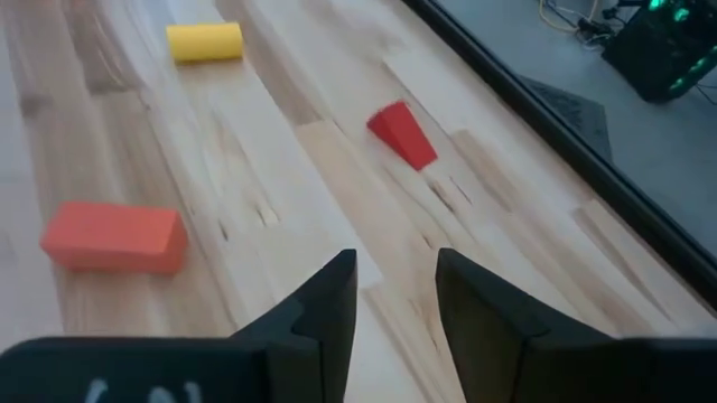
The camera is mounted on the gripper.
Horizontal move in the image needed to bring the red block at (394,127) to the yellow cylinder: left.
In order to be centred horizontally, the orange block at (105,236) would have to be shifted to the right.
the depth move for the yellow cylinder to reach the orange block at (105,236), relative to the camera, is closer
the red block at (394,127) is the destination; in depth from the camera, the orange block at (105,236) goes farther
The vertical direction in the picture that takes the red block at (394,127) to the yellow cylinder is up.
